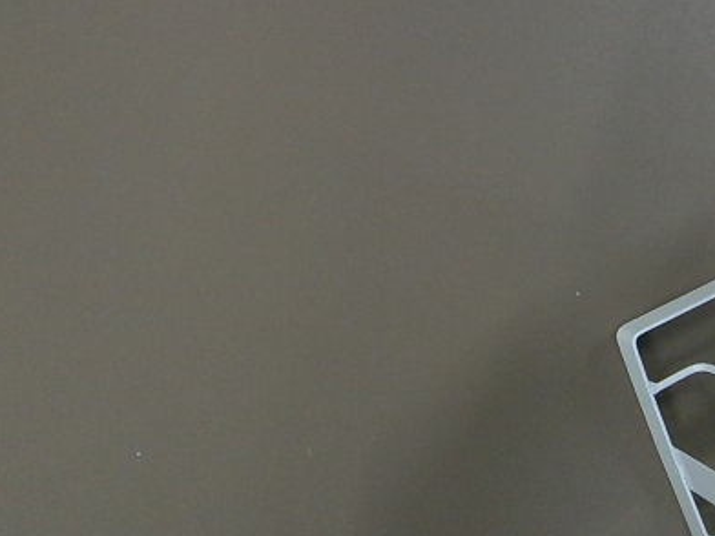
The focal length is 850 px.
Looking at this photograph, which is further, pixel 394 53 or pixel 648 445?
pixel 648 445

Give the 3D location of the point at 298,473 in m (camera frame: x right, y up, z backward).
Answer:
(-0.023, -0.081, -0.339)

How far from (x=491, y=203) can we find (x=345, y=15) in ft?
0.309

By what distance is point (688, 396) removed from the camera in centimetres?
36.9

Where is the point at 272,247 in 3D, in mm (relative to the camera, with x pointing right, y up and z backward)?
(-32, 8, -327)

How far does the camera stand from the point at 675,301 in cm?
36.2

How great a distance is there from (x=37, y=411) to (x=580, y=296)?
0.714 ft

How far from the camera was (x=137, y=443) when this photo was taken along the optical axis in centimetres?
32.6

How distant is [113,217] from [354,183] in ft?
0.297

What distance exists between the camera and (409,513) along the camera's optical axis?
0.351 meters

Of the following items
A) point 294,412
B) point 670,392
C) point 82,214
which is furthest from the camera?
point 670,392

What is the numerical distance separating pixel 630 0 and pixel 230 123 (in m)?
0.173

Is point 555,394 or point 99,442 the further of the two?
point 555,394

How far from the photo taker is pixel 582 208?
0.351m

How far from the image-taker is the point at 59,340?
31.6 centimetres

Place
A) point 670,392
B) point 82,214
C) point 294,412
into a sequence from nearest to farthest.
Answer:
1. point 82,214
2. point 294,412
3. point 670,392

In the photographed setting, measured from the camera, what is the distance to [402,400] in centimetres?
34.4

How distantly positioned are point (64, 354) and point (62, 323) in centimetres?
1.1

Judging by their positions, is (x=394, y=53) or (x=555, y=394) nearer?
(x=394, y=53)

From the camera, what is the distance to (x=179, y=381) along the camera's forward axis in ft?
1.071

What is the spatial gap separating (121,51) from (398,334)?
5.89 inches

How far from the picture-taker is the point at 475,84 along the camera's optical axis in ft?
1.101

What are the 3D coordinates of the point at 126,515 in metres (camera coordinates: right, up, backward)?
(-0.086, -0.093, -0.328)
